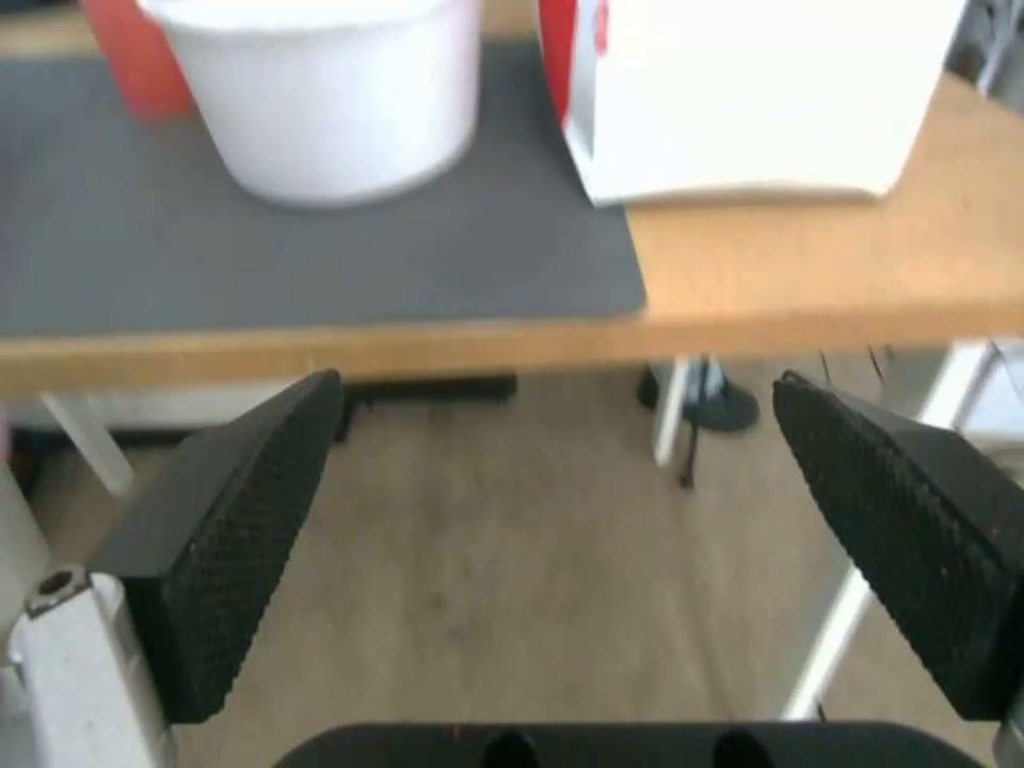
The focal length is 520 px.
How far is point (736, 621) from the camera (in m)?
1.031
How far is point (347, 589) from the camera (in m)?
1.067
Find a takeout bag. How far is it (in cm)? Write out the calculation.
Position in the image: (748, 96)
Endpoints: (554, 102), (929, 102)
Apparent size = 929 − 554 = 375 px
Physical size ≈ 22.7 cm
Distance = focal length × physical size / apparent size = 520 × 22.7 / 375 = 31.5 cm
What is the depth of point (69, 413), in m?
1.125
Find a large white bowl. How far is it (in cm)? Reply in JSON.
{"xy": [319, 96], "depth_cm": 29.5}
